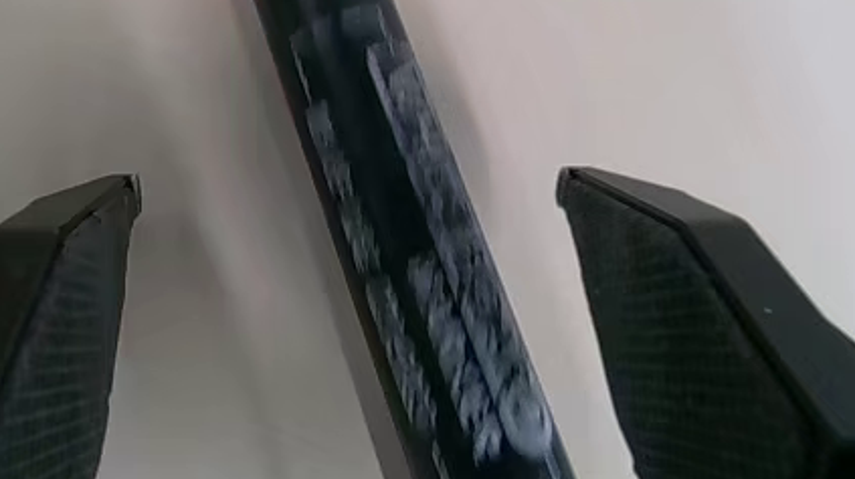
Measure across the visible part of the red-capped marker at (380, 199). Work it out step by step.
Real size ≈ 1.7 cm
Edge pixels: (328, 219), (457, 171)
Apparent size = √((457 - 328)² + (219 - 171)²) = 138 px
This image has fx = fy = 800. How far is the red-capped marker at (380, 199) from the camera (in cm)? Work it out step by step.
Distance from the camera = focal length · real size / apparent size = 800 · 1.7 / 138 = 9.9 cm
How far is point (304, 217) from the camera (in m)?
0.110
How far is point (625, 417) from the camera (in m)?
0.082
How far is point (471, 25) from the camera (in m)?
0.122
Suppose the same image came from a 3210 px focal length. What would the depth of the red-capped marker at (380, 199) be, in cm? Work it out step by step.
Distance from the camera = focal length · real size / apparent size = 3210 · 1.7 / 138 = 39.5 cm
